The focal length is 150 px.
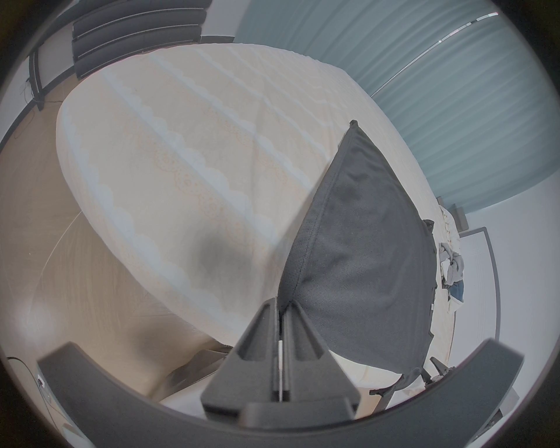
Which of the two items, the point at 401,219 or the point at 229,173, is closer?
the point at 229,173

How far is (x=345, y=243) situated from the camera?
16.7 centimetres

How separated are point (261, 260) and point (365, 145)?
32.8 cm

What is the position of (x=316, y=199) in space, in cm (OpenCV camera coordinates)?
(4.0, -2.6, 15.8)

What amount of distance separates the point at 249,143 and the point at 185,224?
4.08 inches

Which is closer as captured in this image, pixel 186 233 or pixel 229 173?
pixel 186 233

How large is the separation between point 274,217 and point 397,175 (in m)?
0.467

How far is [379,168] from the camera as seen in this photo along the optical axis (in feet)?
0.935

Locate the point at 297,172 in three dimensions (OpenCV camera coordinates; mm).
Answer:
(21, -58, 166)

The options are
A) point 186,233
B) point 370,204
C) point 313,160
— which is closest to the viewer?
point 186,233

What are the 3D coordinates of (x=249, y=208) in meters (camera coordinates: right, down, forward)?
(-0.025, -0.013, 0.126)

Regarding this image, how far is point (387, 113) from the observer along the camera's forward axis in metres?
0.988

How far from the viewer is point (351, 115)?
0.343 metres

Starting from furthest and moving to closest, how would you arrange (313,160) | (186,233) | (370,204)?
1. (370,204)
2. (313,160)
3. (186,233)

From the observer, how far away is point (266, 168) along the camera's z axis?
14.6 cm

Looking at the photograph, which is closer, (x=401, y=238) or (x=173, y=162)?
(x=173, y=162)

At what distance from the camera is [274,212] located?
13.7cm

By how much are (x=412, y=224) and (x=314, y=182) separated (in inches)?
13.49

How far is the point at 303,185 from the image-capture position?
0.164m

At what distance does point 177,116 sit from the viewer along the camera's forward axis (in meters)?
0.113

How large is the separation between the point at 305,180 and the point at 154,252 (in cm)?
16.0

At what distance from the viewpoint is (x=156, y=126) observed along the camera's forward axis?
0.330ft

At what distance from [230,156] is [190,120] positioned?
60mm
